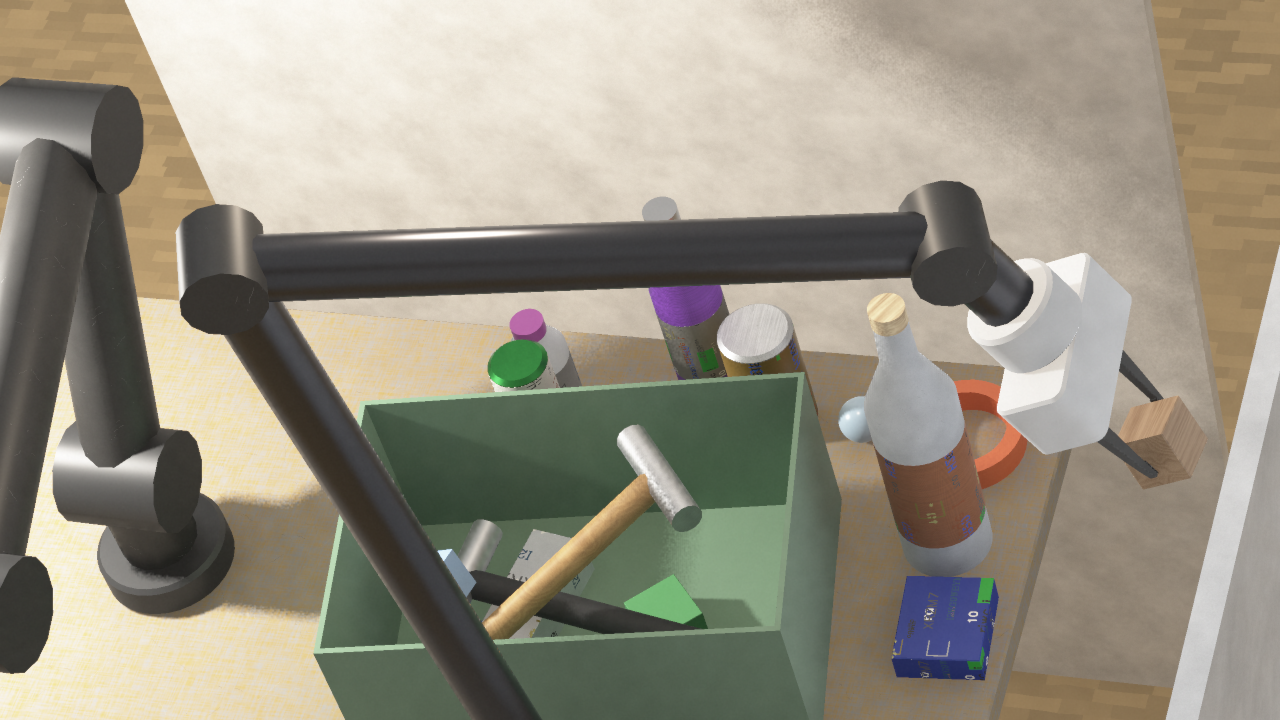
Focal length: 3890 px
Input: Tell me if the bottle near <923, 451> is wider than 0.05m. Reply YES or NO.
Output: YES
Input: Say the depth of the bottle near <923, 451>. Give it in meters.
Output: ~3.1m
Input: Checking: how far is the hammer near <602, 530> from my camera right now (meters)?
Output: ~3.2m
